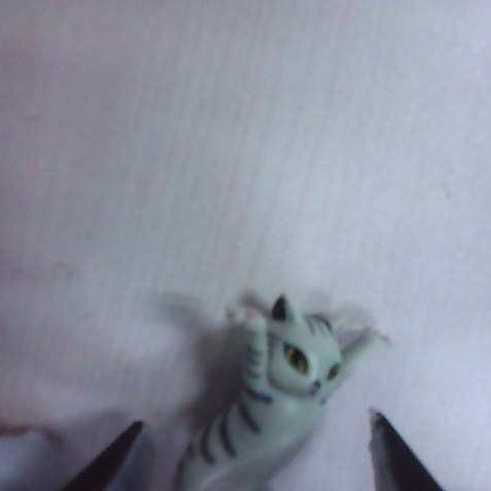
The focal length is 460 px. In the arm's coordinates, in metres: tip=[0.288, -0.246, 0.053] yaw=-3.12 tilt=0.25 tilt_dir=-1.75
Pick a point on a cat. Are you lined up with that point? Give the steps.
Cat: at (275, 395)
Spot straight below the gripper: (260, 427)
Offset right in the picture ≈ 0.003 m
Offset up in the picture ≈ 0.007 m
Picture right, in the arm's axes = (cos(yaw), sin(yaw)) = (cos(-3.12), sin(-3.12)) = (-1.000, -0.022)
Picture up, in the arm's axes = (-sin(yaw), cos(yaw)) = (0.022, -1.000)
Move = offset right × picture right + offset up × picture up = 0.003 × (-1.000, -0.022) + 0.007 × (0.022, -1.000) = (-0.003, -0.007) m
Goal = tip + move = (0.288, -0.246) + (-0.003, -0.007) = (0.285, -0.253) m
Distance to move = √((-0.003)² + (-0.007)²) = 0.008 m
Lined up (within 0.02 m)? 0.008 < 0.02, so yes
